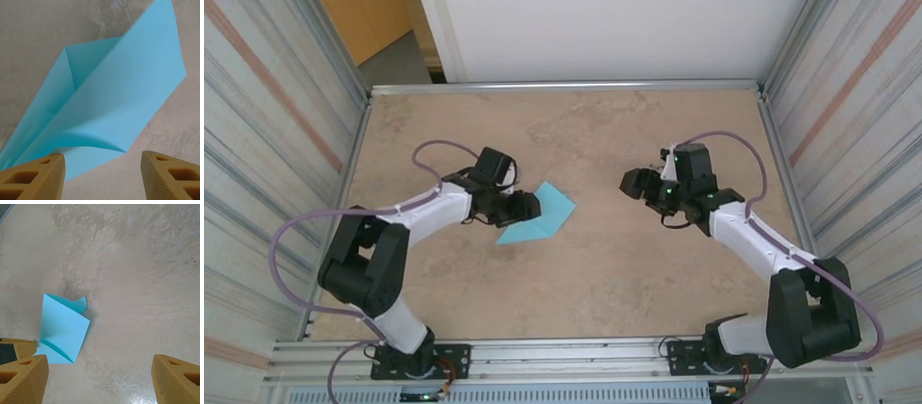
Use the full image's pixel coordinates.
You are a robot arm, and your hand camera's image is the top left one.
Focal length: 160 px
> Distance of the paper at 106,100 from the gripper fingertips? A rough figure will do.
I estimate 2 inches.
